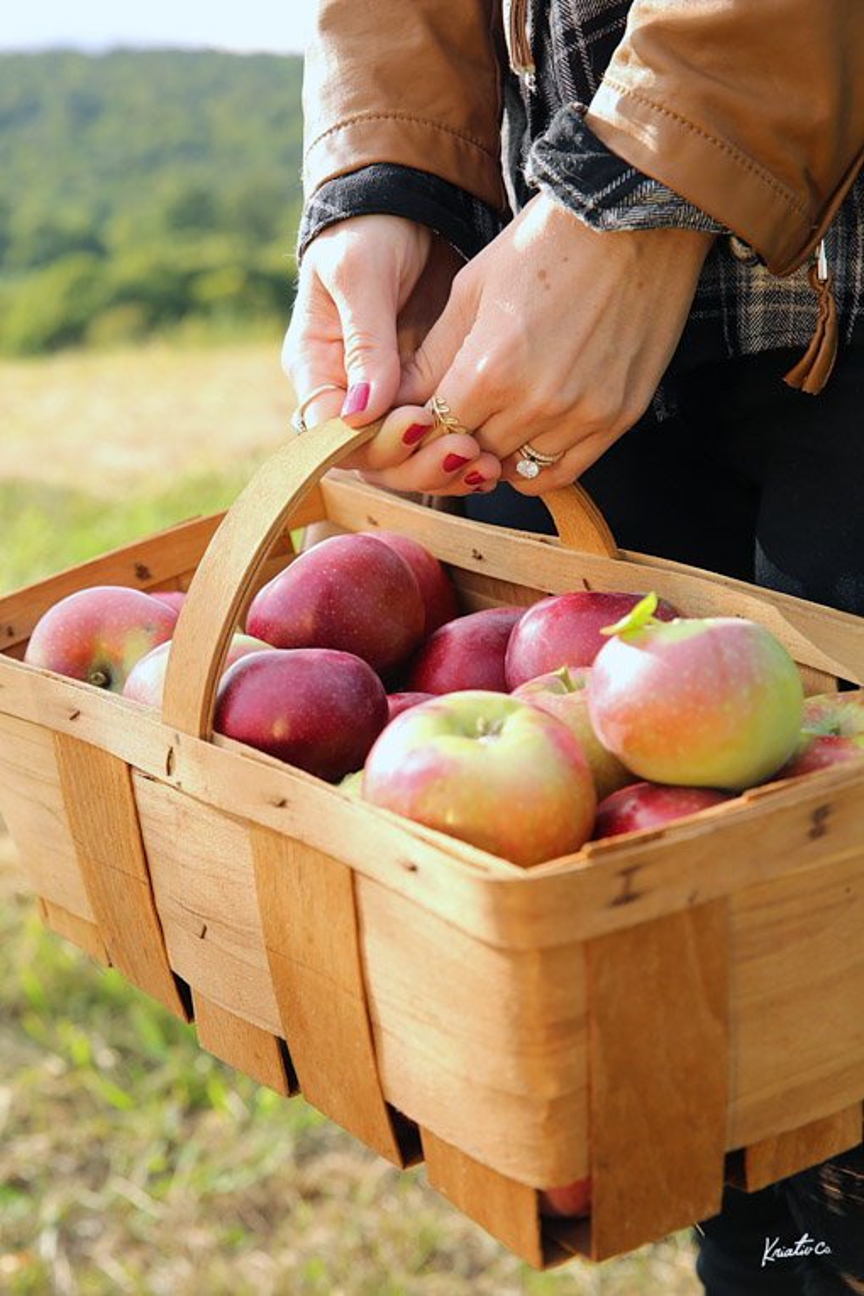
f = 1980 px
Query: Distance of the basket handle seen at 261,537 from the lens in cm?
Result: The basket handle seen at 261,537 sits about 75.9 centimetres away.
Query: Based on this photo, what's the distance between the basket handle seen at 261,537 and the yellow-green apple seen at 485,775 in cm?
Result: Best guess: 13.6 centimetres.
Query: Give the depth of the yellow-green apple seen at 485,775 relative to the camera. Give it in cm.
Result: 69.5 centimetres, roughly.
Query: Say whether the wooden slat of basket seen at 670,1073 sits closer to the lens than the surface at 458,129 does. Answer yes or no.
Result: yes
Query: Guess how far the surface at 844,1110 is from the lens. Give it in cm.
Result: 71.5 centimetres.
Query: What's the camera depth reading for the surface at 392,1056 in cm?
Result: It's about 70.8 centimetres away.
